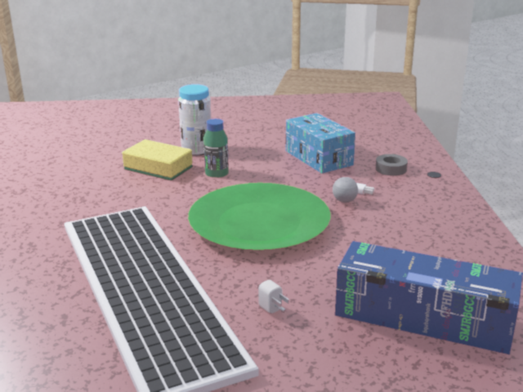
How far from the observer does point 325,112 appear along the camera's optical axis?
5.127 ft

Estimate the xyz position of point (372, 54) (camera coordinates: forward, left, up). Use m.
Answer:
(2.623, -0.417, 0.534)

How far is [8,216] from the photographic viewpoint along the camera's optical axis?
1124 mm

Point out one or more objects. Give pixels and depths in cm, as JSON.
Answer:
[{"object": "box", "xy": [320, 142], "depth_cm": 124.4}, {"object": "plug", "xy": [271, 296], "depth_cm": 87.2}]

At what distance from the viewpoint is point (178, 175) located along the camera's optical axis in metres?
1.26

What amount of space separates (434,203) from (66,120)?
822mm

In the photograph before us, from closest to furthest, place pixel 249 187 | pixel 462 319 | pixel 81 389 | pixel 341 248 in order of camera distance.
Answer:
pixel 81 389 < pixel 462 319 < pixel 341 248 < pixel 249 187

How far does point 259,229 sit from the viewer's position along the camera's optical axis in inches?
42.22

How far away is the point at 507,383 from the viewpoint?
2.518ft

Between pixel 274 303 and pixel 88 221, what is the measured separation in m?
0.36

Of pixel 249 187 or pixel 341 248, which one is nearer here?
pixel 341 248

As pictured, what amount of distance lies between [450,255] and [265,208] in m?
0.30

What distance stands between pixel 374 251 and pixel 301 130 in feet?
1.50

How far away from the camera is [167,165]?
1.23 metres

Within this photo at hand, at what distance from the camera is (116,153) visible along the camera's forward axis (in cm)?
135.5

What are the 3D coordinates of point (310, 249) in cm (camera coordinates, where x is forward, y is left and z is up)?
(102.7, -7.3, -7.9)

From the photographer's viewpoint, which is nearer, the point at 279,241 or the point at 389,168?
the point at 279,241

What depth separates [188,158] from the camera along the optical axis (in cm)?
127.4
